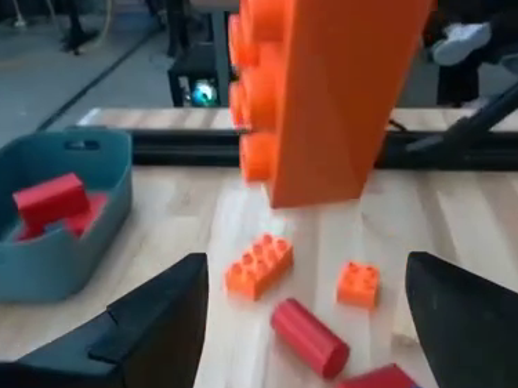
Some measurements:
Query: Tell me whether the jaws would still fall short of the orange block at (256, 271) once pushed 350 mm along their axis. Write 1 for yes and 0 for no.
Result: 0
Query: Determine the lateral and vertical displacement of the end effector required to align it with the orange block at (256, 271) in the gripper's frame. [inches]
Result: left by 0.7 in, down by 5.5 in
